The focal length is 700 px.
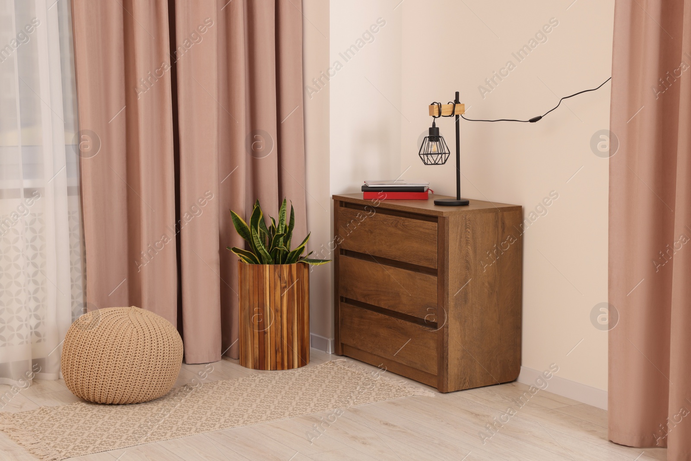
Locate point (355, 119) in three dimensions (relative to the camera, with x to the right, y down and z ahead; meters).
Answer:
(0.05, -0.56, 3.51)

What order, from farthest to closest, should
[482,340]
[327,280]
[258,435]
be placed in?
[327,280] → [482,340] → [258,435]

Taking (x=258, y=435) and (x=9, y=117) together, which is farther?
(x=9, y=117)

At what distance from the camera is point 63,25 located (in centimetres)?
301

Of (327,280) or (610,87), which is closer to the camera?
(610,87)

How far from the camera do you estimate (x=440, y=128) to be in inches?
135

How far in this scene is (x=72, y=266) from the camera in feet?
10.3

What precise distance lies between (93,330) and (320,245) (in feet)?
4.12

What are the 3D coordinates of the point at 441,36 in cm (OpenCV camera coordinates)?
(46, -94, 338)

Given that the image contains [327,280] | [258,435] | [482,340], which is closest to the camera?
[258,435]

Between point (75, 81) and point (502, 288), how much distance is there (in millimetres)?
2045

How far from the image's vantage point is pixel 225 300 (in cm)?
348

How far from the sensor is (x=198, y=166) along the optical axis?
3264mm

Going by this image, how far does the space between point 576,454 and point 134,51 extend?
2.41 m

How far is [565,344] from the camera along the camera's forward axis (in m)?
2.82

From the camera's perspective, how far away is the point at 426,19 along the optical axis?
11.4ft

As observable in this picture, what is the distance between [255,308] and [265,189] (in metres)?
0.63

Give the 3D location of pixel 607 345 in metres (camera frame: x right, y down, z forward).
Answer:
(0.99, 0.43, 2.64)

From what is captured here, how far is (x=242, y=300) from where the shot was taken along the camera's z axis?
322 cm

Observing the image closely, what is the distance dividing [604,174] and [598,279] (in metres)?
0.40

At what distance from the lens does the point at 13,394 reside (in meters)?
2.84

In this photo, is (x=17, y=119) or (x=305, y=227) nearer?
(x=17, y=119)

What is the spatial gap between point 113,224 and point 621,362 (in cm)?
218
